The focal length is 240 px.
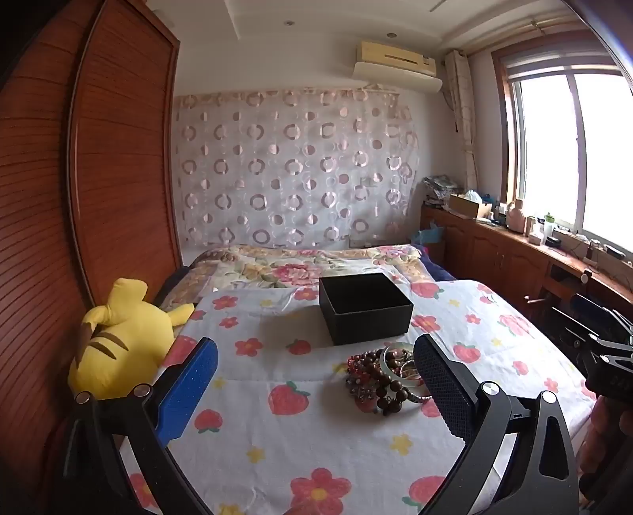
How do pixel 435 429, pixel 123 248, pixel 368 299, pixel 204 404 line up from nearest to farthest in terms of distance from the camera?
1. pixel 435 429
2. pixel 204 404
3. pixel 368 299
4. pixel 123 248

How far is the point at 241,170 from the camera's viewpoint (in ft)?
6.42

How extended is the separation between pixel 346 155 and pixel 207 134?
1.28 meters

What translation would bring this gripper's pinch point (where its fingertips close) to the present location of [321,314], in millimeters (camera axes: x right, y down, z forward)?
(9, 46, 305)

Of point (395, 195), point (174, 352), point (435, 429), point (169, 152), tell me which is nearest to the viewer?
point (435, 429)

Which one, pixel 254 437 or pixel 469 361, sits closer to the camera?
pixel 254 437

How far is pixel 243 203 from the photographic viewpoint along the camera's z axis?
6.797ft

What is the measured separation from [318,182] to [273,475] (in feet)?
7.07

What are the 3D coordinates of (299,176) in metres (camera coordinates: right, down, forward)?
(-0.145, -0.824, 2.047)

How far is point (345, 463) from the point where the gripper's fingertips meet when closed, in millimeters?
166

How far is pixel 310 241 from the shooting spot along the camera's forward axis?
228.5 cm

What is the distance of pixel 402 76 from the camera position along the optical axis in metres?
1.60

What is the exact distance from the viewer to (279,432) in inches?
8.57

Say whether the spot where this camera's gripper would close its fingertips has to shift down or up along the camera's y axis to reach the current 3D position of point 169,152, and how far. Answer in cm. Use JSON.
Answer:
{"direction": "up", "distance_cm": 67.3}

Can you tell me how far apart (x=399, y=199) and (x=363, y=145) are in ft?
2.04

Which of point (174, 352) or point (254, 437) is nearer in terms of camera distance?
point (254, 437)

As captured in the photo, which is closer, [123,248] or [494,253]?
[123,248]

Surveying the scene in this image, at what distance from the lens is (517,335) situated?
0.33 metres

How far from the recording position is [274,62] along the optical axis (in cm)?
159.8

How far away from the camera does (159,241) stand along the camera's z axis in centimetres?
103.4

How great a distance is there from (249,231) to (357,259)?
1.16 meters

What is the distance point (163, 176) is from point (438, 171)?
7.927 feet

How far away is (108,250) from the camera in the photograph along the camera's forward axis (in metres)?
0.63

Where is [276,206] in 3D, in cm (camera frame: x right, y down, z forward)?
(-35.6, -56.9, 211.9)

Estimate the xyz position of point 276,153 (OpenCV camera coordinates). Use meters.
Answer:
(-0.344, -1.017, 1.941)

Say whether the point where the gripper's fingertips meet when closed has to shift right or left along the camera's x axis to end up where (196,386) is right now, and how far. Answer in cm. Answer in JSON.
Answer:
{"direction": "left", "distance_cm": 4.8}

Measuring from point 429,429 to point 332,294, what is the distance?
29.2 cm
